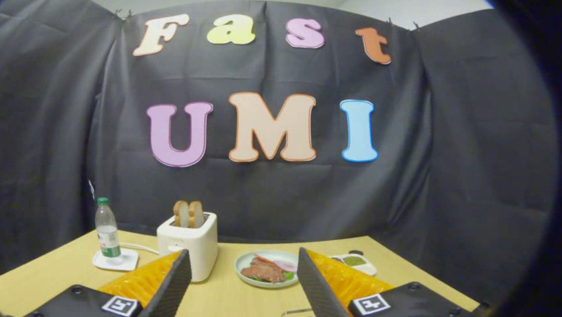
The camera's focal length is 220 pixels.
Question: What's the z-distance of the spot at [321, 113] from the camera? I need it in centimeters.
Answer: 88.0 centimeters

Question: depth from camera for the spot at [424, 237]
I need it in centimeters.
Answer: 82.8 centimeters

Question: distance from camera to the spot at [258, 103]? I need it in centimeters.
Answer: 85.2 centimeters

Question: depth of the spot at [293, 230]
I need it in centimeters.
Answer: 85.9 centimeters

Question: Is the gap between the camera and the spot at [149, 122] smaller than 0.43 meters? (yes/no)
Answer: no

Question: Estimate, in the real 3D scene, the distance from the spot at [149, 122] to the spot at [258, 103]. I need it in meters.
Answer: 0.487 meters

